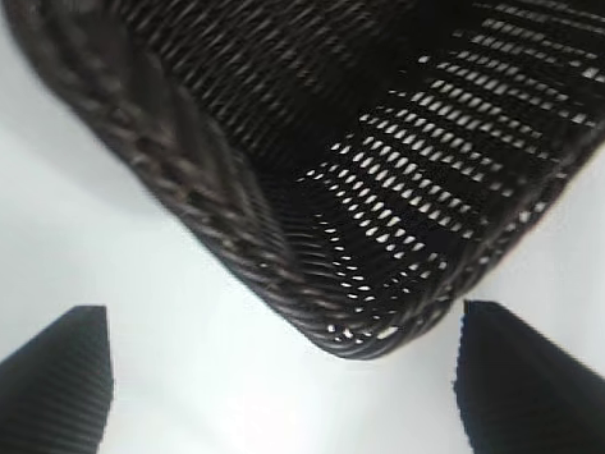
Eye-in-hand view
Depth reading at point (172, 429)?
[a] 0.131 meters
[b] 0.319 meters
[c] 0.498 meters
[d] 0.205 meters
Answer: b
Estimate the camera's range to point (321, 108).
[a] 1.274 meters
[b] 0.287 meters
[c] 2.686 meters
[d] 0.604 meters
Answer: b
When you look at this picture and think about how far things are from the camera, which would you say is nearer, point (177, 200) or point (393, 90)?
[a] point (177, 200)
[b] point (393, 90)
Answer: a
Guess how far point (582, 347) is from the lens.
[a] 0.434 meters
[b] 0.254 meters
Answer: a
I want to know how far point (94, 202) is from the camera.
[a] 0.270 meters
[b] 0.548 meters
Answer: a
